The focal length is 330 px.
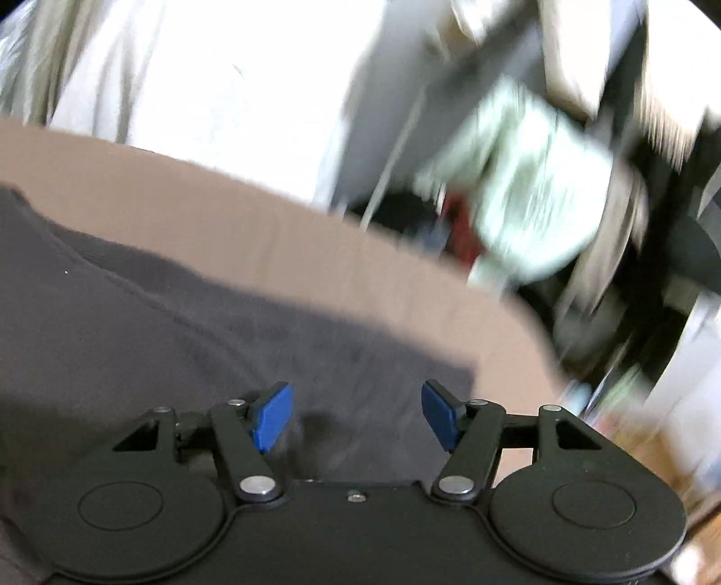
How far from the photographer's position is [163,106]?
58.6cm

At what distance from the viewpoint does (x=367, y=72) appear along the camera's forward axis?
2.204 feet

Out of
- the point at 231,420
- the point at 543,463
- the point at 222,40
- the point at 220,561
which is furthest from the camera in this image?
the point at 222,40

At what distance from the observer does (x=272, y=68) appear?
1.930 feet

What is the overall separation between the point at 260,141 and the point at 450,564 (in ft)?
2.60

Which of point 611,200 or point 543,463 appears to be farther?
point 611,200

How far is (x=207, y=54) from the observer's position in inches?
21.31

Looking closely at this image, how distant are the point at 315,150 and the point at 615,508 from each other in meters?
0.79

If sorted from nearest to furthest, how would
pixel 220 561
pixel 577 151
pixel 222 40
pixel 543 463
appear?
pixel 220 561
pixel 543 463
pixel 222 40
pixel 577 151

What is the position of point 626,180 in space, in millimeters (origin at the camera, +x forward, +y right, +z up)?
(740, 849, 424)

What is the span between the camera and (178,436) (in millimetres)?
81

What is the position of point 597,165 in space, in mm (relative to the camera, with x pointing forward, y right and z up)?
(745, 727, 451)

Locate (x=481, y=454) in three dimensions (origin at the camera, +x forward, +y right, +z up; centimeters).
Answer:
(6.9, 2.9, -3.1)

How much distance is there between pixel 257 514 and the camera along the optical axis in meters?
0.05

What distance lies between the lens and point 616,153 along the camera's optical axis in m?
0.72

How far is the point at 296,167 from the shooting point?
0.71 metres

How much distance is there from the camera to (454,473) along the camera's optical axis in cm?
6.2

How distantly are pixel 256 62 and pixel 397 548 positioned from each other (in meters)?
0.83

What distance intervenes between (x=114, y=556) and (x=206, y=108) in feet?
2.69

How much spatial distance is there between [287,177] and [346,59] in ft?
1.04

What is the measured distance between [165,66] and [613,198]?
129.2cm

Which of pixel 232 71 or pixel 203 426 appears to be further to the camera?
pixel 232 71

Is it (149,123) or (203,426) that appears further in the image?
(149,123)
